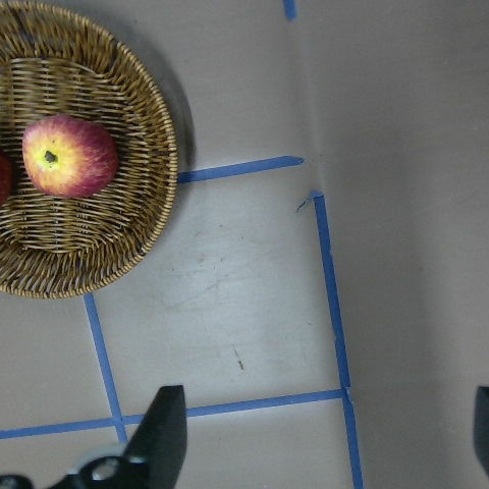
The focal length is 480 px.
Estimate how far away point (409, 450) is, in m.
0.496
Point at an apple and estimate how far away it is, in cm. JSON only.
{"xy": [68, 152], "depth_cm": 38.2}
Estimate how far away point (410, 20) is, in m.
0.404
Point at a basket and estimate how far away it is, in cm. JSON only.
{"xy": [32, 60], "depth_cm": 41.2}
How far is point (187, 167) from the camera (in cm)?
43.6
